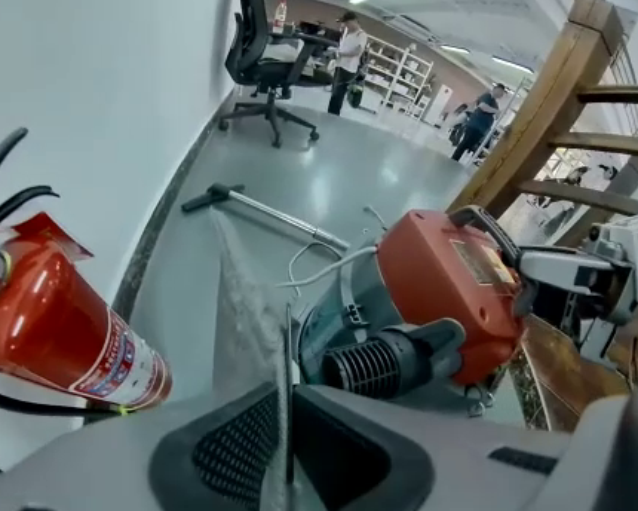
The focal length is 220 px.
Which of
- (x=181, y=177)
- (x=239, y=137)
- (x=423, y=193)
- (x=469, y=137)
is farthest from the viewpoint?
(x=469, y=137)

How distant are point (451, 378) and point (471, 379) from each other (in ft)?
0.07

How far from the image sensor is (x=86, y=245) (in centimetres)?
27.3

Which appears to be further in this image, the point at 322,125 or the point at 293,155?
the point at 322,125

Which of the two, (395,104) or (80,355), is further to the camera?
(395,104)

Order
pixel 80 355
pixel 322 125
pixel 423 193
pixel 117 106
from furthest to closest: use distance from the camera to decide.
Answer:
pixel 322 125, pixel 423 193, pixel 117 106, pixel 80 355

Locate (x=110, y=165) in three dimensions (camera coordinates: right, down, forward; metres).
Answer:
(-0.403, -0.193, 0.319)

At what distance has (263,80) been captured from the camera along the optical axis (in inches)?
42.60

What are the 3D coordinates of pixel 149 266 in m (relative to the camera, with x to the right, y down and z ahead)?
(-0.477, 0.023, 0.522)

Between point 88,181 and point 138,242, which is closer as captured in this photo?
point 88,181

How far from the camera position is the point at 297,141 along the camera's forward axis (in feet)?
4.74

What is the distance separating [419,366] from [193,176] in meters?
1.03

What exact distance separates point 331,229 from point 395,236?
67.2cm

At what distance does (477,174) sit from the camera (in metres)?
0.88

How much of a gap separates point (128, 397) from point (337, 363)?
0.33 m

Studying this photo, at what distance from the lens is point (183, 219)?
0.68 metres

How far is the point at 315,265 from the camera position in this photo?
0.73 meters

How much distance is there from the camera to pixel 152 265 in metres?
0.53

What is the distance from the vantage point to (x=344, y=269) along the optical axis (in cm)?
31.8

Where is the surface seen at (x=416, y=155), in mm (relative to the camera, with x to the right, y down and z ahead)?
(1105, -1128, 2399)

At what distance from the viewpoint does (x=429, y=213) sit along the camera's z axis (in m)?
0.27

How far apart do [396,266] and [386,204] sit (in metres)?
1.10

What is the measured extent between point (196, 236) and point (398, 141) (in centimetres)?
265.5
